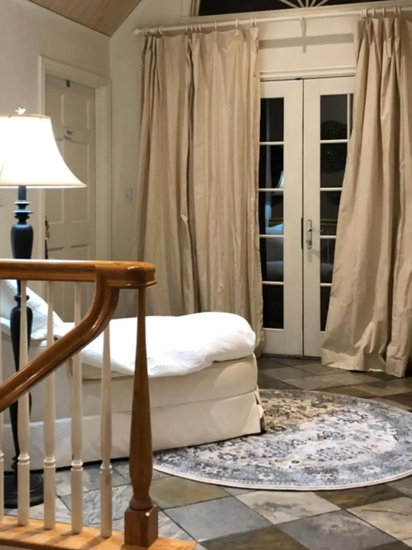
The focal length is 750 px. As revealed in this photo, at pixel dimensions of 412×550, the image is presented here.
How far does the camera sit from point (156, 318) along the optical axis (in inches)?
157

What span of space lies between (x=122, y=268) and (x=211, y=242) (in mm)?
3212

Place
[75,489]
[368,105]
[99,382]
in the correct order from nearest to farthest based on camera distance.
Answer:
[75,489]
[99,382]
[368,105]

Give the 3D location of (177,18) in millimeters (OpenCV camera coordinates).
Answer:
(-217, -1950, 5566)

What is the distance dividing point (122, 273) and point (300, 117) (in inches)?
137

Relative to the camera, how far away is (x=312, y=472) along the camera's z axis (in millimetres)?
3253

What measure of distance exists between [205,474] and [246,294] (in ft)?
7.57

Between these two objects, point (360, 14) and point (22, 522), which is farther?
point (360, 14)

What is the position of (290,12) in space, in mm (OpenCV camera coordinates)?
(611, -1881, 5255)

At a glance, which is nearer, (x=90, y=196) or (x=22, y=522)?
(x=22, y=522)

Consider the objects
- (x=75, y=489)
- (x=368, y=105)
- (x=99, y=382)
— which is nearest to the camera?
(x=75, y=489)

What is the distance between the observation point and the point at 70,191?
5.32 m

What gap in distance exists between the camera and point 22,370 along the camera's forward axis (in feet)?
7.74

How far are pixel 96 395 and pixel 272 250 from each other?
2487 millimetres

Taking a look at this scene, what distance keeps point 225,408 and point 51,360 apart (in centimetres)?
147

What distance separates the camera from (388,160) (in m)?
4.96

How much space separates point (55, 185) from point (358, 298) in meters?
2.83

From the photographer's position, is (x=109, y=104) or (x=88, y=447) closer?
(x=88, y=447)

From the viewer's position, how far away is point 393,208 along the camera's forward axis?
502 cm

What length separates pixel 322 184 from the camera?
5.38m

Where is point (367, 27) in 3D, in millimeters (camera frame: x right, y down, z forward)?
(1092, -1671, 4980)

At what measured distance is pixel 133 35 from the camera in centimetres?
565

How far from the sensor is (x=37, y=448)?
10.7 feet
